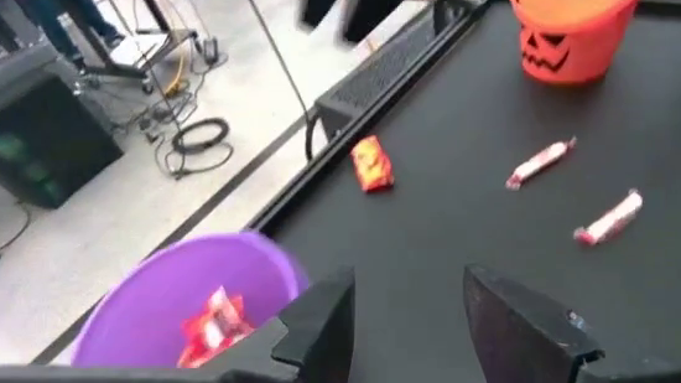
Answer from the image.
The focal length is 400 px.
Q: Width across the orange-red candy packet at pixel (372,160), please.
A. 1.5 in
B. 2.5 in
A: A
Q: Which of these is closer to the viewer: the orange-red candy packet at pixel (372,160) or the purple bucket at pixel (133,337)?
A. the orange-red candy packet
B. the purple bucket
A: B
